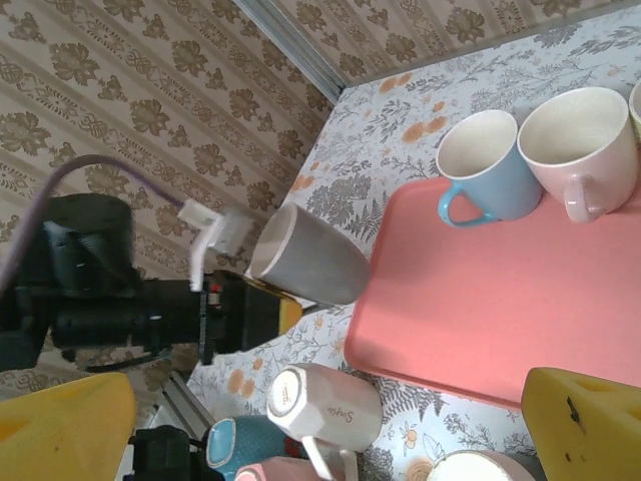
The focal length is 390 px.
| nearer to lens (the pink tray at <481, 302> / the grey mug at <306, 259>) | the grey mug |
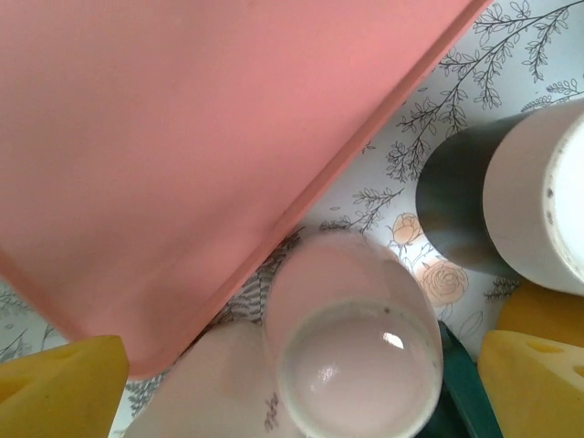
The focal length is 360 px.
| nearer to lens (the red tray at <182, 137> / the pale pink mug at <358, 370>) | the pale pink mug |
